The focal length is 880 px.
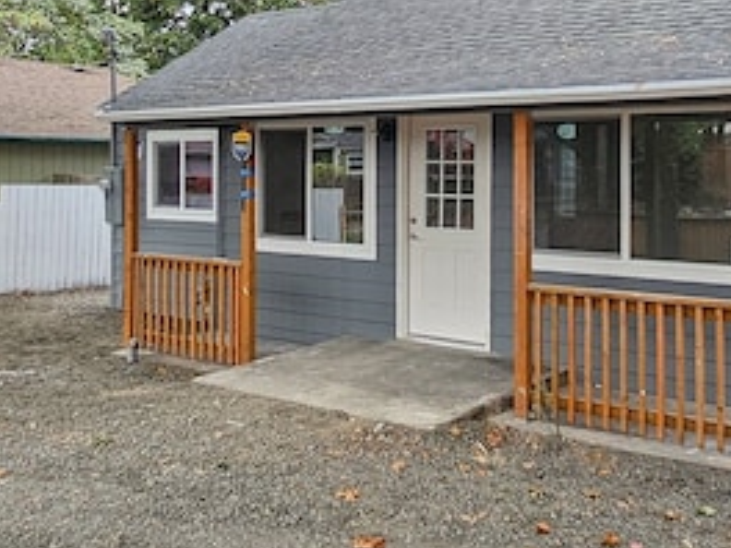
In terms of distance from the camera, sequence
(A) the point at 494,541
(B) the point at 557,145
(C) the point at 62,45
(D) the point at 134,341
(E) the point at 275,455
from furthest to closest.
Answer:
(C) the point at 62,45, (D) the point at 134,341, (B) the point at 557,145, (E) the point at 275,455, (A) the point at 494,541

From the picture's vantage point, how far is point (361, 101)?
653 centimetres

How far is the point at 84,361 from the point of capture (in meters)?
7.99

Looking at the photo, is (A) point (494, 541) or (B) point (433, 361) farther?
(B) point (433, 361)

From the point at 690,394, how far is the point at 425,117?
2.94 metres

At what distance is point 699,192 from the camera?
225 inches

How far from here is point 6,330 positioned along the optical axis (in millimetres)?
9581

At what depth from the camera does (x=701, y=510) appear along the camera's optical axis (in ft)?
14.2

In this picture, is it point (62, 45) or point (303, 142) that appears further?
point (62, 45)

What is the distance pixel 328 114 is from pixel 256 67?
1.72 m

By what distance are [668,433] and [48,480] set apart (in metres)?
3.50

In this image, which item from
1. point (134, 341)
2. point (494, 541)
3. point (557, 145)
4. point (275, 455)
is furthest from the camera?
point (134, 341)

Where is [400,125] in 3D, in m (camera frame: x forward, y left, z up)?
(7.32, -0.30, 1.27)

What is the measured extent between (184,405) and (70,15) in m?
17.8

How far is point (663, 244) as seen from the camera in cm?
596

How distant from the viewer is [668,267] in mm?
5920

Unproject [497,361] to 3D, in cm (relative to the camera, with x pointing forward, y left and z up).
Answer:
(694, -103, -63)

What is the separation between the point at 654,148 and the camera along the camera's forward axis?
19.2ft

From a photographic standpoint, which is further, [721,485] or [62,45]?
[62,45]

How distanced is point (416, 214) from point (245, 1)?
14.3 m

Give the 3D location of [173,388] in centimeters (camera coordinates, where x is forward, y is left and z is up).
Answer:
(683, 139, -79)

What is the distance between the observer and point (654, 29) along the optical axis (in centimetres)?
596

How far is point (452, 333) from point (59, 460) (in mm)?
3254
